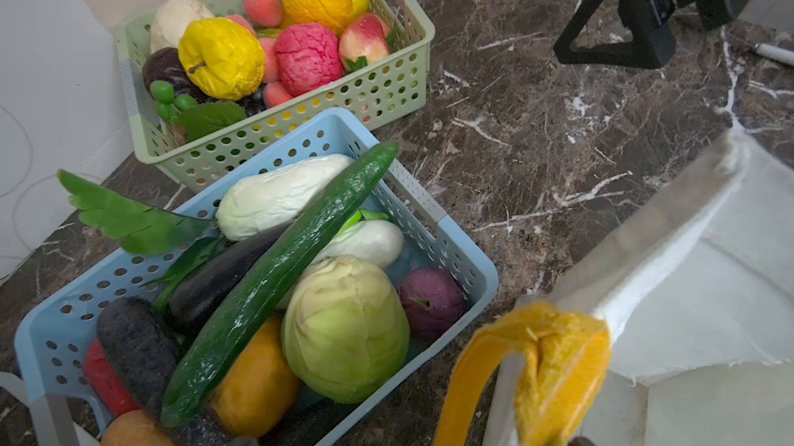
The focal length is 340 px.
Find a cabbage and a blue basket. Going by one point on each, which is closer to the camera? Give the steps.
Cabbage: at (345, 327), depth ≈ 21.4 cm
Blue basket: at (55, 333), depth ≈ 26.6 cm
Comparison: 21.4 < 26.6
Closer: cabbage
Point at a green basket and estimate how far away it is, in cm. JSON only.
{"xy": [380, 92], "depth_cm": 35.5}
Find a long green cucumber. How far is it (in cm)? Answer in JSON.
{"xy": [239, 316], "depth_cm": 22.6}
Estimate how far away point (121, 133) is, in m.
0.417
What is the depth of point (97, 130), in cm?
39.9
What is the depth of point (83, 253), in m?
0.371
